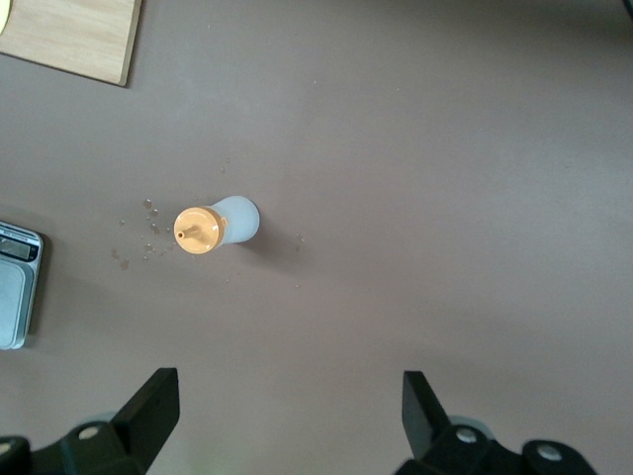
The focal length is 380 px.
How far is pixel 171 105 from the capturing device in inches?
22.64

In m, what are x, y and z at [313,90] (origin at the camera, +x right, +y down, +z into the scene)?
(-0.009, -0.216, 0.555)

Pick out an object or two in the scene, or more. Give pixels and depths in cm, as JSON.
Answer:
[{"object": "bottle", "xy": [235, 220], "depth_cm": 48.9}]

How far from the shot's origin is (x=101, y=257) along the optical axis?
620 mm

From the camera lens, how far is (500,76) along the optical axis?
531 mm

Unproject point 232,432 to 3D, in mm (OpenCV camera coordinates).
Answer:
(-145, 326, 641)

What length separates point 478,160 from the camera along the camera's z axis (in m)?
0.549

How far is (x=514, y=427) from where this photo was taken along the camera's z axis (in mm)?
597

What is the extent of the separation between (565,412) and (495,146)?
16.63 inches

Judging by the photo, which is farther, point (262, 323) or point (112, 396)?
point (112, 396)

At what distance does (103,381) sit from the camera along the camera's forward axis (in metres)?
0.650

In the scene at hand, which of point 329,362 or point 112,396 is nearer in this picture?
point 329,362

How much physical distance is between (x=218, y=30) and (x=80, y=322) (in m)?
0.519

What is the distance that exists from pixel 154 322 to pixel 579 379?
674 millimetres

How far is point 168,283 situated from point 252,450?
31.5 centimetres

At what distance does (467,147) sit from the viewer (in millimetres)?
548

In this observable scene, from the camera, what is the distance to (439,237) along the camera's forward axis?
568 mm

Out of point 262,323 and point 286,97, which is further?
point 262,323
